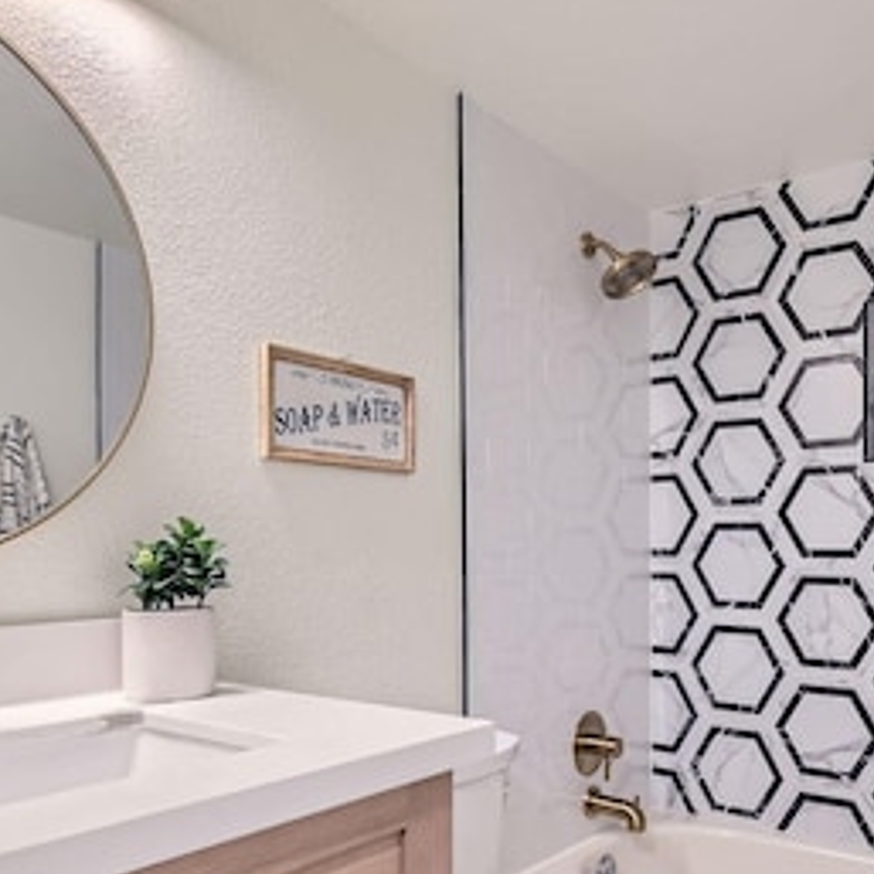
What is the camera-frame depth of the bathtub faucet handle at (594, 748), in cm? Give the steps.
Edge pixels: (592, 709), (592, 778)
True span across the view ~ 18.3 cm
Span in pixels = 778 - 709 = 69 px
Focal length ~ 890 px
Distance = focal length * true span / span in pixels = 890 * 18.3 / 69 = 236.0 cm
